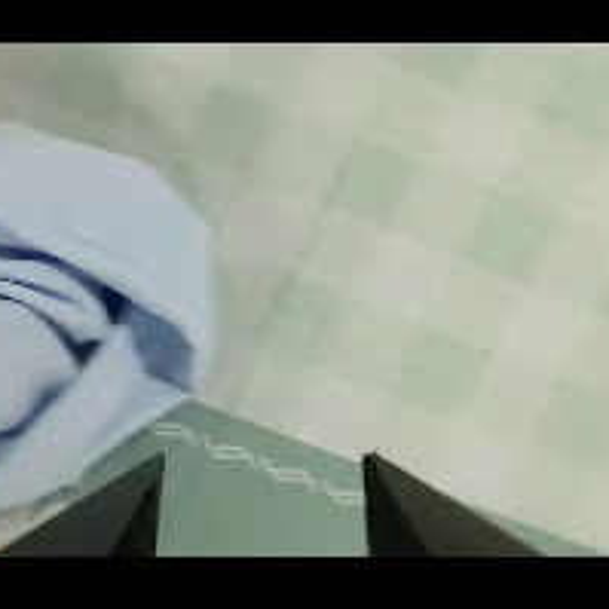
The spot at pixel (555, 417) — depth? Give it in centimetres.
It's about 37.3 cm away.
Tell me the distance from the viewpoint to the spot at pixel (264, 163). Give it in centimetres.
Looks like 36.8 cm.
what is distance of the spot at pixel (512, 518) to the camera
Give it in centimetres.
Depth: 37.3 cm.
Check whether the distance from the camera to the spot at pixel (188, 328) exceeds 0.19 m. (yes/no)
yes
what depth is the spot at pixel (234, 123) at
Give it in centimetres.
The depth is 36.7 cm.
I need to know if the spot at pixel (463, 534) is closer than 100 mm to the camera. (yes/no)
no
